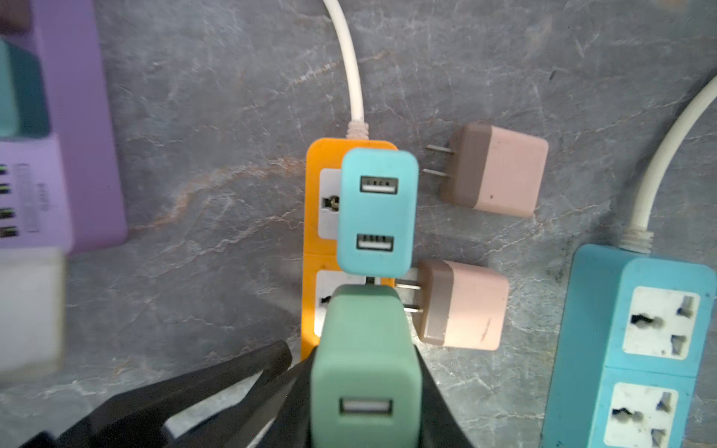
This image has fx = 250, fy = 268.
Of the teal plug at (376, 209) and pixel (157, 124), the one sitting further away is pixel (157, 124).
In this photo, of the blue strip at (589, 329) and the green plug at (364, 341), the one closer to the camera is the green plug.
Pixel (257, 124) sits 0.158 metres from the camera.
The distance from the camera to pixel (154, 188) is 0.163 metres.
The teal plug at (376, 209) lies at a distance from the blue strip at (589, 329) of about 0.152 metres.
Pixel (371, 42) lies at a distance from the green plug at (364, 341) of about 0.156 metres.
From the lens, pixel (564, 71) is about 0.150 metres away.
